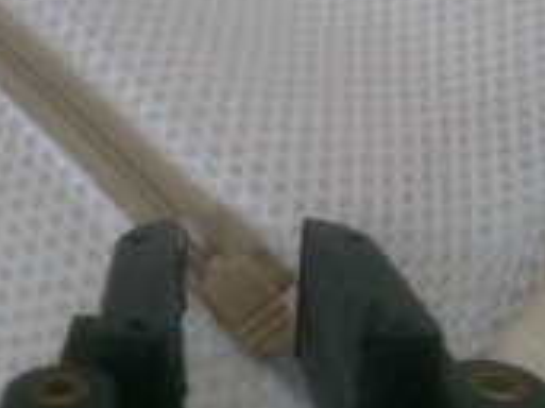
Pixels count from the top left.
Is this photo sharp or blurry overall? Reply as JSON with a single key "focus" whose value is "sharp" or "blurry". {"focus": "blurry"}
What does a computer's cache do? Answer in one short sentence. It keeps frequently used data close at hand so it can be reached faster.
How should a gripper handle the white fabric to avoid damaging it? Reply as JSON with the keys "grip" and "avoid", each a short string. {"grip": "gentle pinch", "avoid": "snagging or tearing the mesh"}
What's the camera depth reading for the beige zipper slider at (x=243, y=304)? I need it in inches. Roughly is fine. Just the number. 5
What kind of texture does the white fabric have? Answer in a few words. Mesh with small holes
